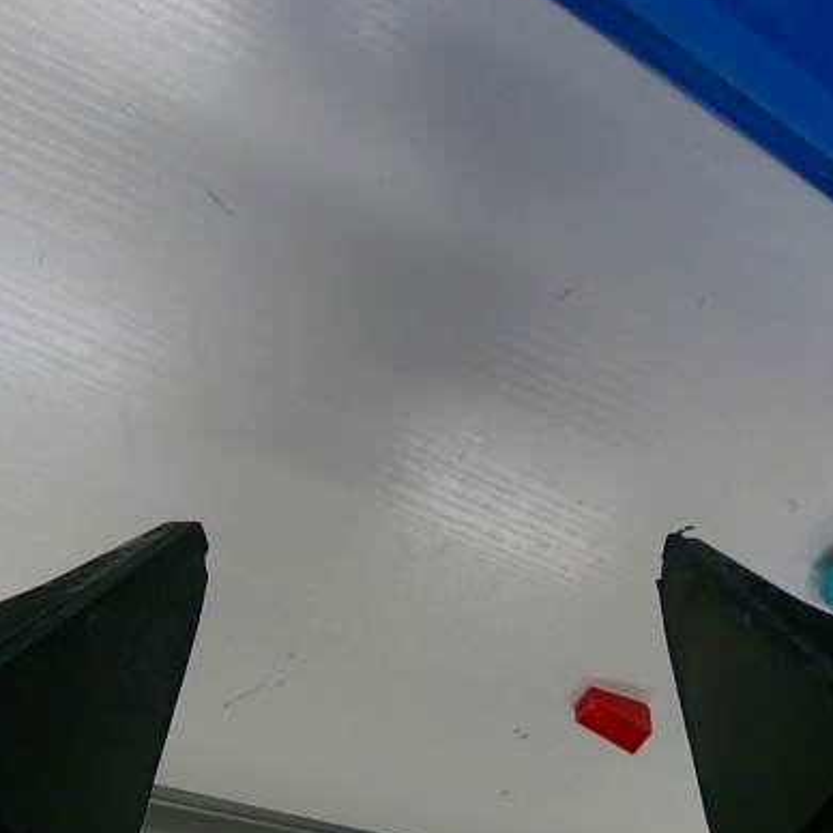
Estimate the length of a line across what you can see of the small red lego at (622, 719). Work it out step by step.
Physical size ≈ 3.5 cm
Endpoints: (583, 697), (650, 736)
Size in pixels = sqrt((650 - 583)^2 + (736 - 697)^2) = 78 px
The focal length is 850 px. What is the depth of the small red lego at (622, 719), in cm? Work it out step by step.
Depth = focal length * physical size / size in pixels = 850 * 3.5 / 78 = 38.1 cm
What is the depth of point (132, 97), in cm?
23.5
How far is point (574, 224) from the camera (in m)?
0.28
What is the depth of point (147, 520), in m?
0.30
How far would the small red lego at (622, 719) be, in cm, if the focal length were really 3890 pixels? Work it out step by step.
Depth = focal length * physical size / size in pixels = 3890 * 3.5 / 78 = 174.6 cm
